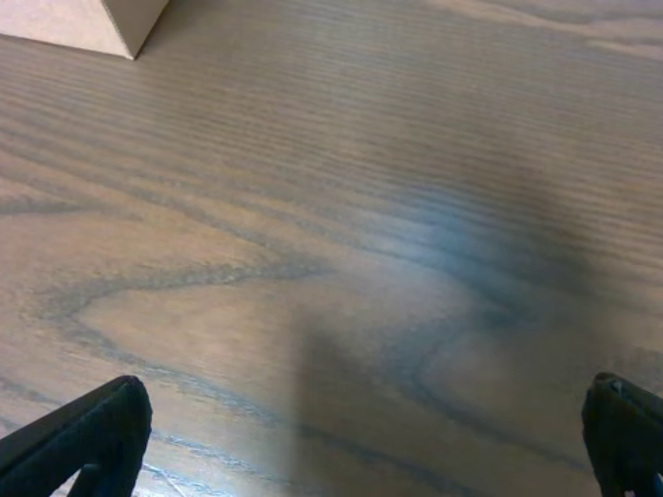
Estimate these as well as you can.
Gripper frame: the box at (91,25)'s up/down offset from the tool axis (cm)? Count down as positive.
-8.0
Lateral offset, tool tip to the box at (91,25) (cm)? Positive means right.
-13.6
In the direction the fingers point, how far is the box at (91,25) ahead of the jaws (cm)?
17.4
